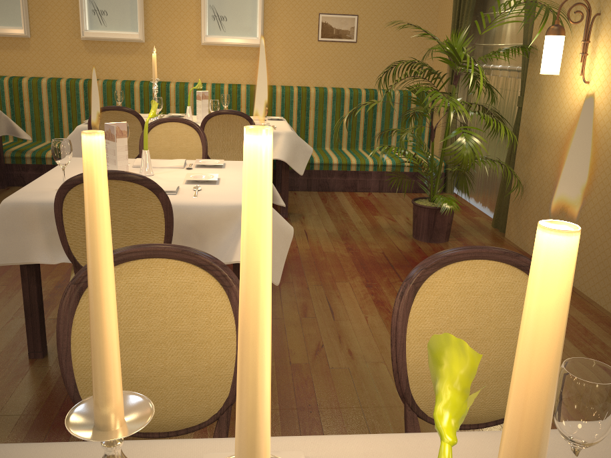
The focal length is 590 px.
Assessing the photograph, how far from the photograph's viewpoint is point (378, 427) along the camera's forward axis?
232cm

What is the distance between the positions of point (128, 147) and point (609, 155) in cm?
336

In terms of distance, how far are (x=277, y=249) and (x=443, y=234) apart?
230 centimetres

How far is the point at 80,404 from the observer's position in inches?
19.9

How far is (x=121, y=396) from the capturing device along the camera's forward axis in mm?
485

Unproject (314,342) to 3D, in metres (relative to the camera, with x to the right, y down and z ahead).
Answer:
(0.04, 0.57, 2.97)

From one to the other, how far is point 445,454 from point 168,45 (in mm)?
6448

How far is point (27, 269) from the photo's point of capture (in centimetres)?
259

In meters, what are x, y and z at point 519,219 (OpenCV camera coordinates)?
(1.67, -0.07, 4.61)

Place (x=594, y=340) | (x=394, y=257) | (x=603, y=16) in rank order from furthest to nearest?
(x=394, y=257), (x=603, y=16), (x=594, y=340)

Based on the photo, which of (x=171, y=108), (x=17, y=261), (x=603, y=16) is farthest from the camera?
(x=171, y=108)

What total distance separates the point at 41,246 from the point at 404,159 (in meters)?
4.43

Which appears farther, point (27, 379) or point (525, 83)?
point (525, 83)

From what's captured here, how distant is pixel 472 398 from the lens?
0.62 m

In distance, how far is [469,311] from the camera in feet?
4.69

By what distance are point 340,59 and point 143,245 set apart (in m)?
5.64

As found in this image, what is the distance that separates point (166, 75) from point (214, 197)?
4285 millimetres

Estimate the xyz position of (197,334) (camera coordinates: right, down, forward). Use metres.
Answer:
(-0.25, 0.24, 1.37)

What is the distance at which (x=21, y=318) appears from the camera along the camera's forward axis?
310 centimetres

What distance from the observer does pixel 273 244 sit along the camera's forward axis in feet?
8.59

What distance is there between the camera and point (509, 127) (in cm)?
519

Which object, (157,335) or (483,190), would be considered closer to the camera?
(157,335)

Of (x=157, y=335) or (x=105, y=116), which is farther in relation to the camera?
(x=105, y=116)
